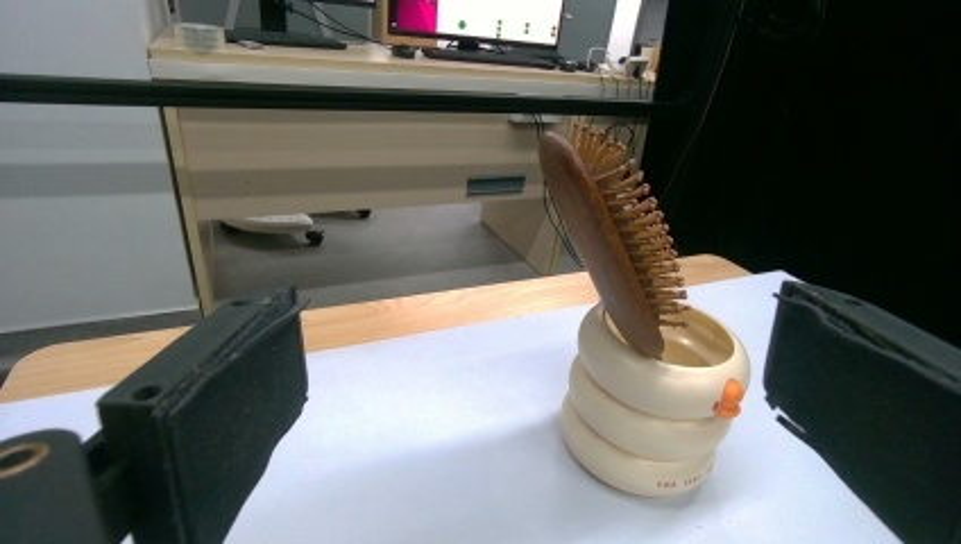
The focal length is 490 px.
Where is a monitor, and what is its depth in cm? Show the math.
Pixel: (472, 23)
Opposite edges: (388, 24), (560, 24)
Span in the image = 560 − 388 = 172 px
True span ≈ 61.6 cm
Depth = focal length × true span ÷ span in the image = 490 × 61.6 ÷ 172 = 175.5 cm
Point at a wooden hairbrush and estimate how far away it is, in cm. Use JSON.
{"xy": [613, 218], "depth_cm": 23.2}
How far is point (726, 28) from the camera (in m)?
1.278
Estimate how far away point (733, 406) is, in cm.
26.8
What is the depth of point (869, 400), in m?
0.072
